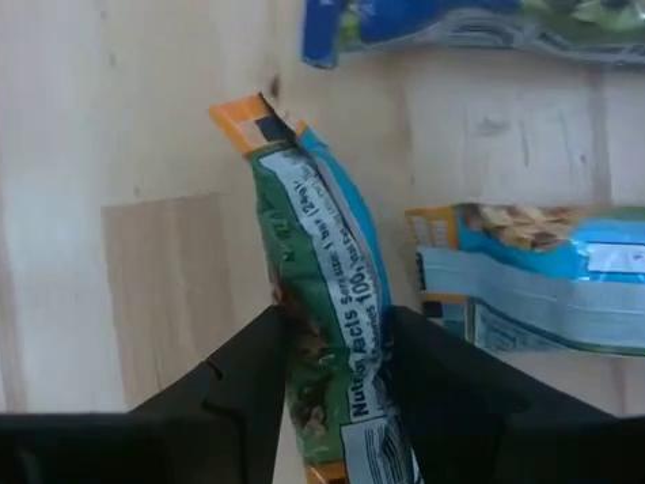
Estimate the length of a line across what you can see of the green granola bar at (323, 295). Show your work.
True size ≈ 2.3 cm
Endpoints: (284, 306), (386, 279)
Apparent size = √((386 - 284)² + (306 - 279)²) = 106 px
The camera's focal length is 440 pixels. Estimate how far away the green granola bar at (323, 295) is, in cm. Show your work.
Distance from the camera = focal length · true size / apparent size = 440 · 2.3 / 106 = 9.5 cm
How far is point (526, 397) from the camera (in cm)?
6.2
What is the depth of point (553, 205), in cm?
10.4
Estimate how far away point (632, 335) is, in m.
0.08
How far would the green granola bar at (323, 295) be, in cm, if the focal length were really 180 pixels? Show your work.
Distance from the camera = focal length · true size / apparent size = 180 · 2.3 / 106 = 3.9 cm
